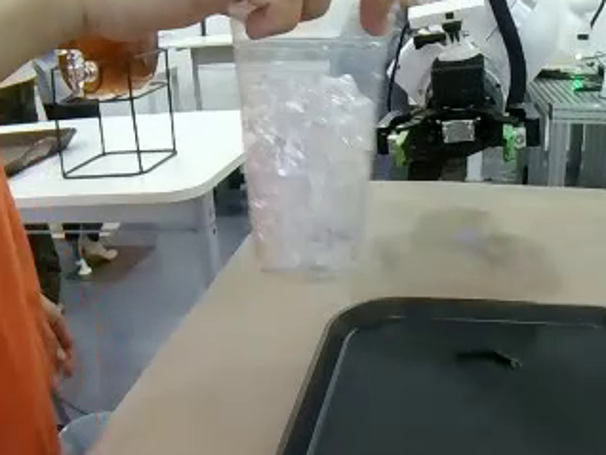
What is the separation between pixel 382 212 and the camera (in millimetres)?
791

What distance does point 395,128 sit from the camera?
2.057 feet

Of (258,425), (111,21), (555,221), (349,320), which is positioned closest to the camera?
(111,21)

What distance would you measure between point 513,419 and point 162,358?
0.865 ft

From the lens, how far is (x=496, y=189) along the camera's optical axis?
85.6 cm

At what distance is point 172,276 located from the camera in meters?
2.863

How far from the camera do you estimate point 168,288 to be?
2.769 metres

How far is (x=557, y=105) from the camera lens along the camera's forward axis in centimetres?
231.8

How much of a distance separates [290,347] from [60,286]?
2.547 m

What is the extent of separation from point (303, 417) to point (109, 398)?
1.806m

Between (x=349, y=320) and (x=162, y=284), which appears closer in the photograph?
(x=349, y=320)

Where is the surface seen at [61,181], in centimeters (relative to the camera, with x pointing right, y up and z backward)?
(-36.1, 7.4, -98.7)

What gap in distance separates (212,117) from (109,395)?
114.2cm

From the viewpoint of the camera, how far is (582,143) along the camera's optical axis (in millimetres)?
2591

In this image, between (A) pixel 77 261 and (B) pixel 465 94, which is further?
(A) pixel 77 261

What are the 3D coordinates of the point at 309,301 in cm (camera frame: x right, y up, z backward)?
(0.5, -6.3, -58.7)

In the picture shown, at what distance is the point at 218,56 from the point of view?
3.702 m

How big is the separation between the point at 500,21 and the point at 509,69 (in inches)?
2.17

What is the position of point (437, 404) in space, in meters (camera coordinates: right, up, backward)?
(0.088, -0.117, -0.437)

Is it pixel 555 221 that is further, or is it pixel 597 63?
pixel 597 63

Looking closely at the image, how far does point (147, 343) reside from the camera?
237.5 cm

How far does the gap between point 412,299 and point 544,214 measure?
301 millimetres

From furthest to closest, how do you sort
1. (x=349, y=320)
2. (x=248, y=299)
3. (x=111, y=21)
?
1. (x=248, y=299)
2. (x=349, y=320)
3. (x=111, y=21)
